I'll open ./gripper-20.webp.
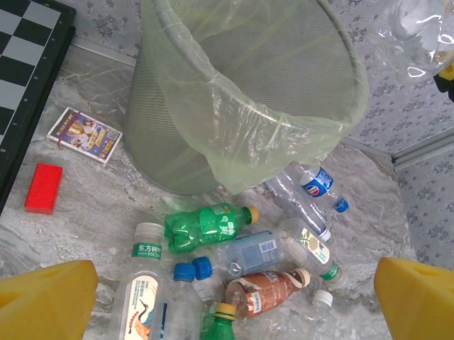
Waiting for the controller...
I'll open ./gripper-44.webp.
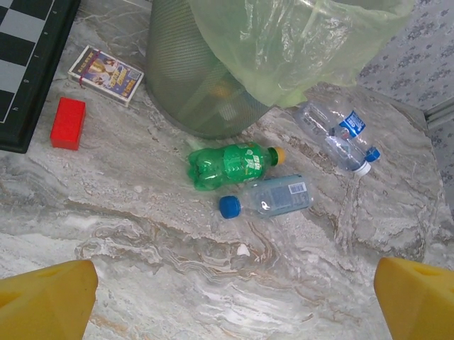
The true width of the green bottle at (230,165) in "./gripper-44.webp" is 5.6 centimetres.
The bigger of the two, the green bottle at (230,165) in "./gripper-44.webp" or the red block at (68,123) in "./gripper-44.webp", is the green bottle.
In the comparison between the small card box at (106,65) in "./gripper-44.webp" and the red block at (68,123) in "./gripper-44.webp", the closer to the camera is the red block.
